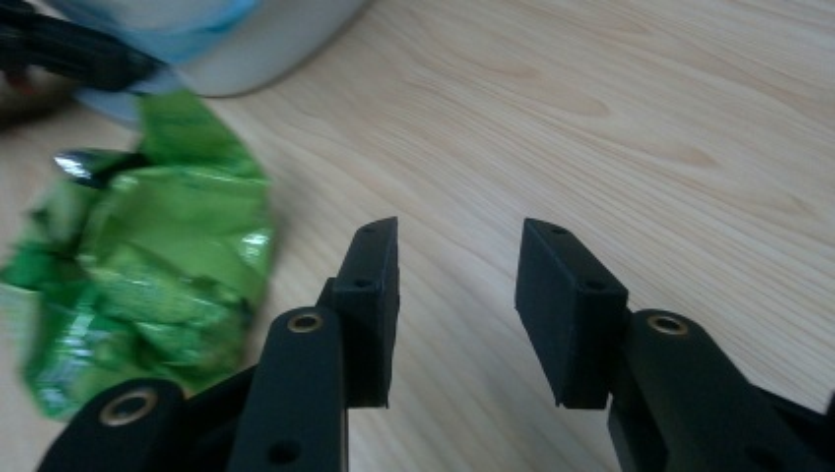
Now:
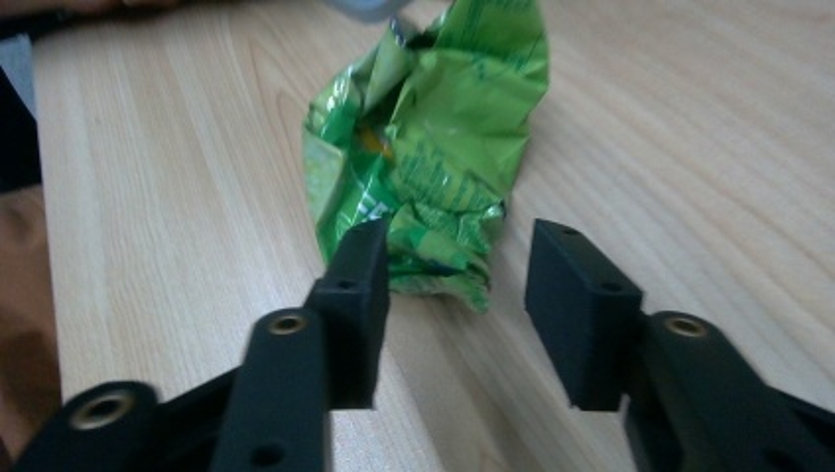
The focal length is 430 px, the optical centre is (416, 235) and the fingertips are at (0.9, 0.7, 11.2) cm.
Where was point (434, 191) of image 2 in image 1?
[151, 307]
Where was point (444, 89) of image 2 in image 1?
[158, 203]
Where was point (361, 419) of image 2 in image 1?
out of view
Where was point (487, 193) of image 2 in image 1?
[223, 295]
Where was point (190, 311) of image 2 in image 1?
out of view
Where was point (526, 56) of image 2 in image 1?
[234, 158]
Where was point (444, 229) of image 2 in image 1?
[174, 342]
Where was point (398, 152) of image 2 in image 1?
[101, 278]
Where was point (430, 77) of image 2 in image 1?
[133, 197]
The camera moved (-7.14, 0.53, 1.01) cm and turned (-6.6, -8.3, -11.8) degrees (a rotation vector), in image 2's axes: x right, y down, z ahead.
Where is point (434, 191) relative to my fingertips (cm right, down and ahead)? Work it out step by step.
Same point in image 1: (151, 307)
Lens distortion: small
With the camera's turn undone = (151, 307) rotated by (6.6, 8.3, 11.8) degrees = (228, 209)
Parallax in x = 228 − 434 = -206 px
Pixels from centre = 228 − 416 = -188 px
Depth = (focal length × move right − pixels from centre × move ahead) / parallax = (430 × (-7.14) − (-188) × 1.01) / (-206) = (-3070.2 − (-189.88)) / (-206) = -2880.32 / (-206) = 14.0 cm
Right of the camera = (x − centre x) × depth / focal length = (434 − 416) × 14.0 / 430 = 0.6 cm
Down from the camera = (y − centre y) × depth / focal length = (191 − 235) × 14.0 / 430 = -1.4 cm
Offset = (right, down, depth) − fingertips = (0.6, -1.4, 14.0) − (0.9, 0.7, 11.2) = (-0.3, -2.1, 2.8) cm
Between the fingers? no
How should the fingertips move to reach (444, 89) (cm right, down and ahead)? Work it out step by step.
Same point in image 1: (158, 203)
Lens distortion: small
With the camera's turn undone = (158, 203) rotated by (6.6, 8.3, 11.8) degrees = (248, 113)
Parallax in x = 248 − 444 = -196 px
Pixels from centre = 248 − 416 = -168 px
Depth = (focal length × move right − pixels from centre × move ahead) / parallax = (430 × (-7.14) − (-168) × 1.01) / (-196) = (-3070.2 − (-169.68)) / (-196) = -2900.52 / (-196) = 14.8 cm
Right of the camera = (x − centre x) × depth / focal length = (444 − 416) × 14.8 / 430 = 1.0 cm
Down from the camera = (y − centre y) × depth / focal length = (89 − 235) × 14.8 / 430 = -5.0 cm
Offset = (right, down, depth) − fingertips = (1.0, -5.0, 14.8) − (0.9, 0.7, 11.2) = (0.1, -5.7, 3.6) cm
Between the fingers? no
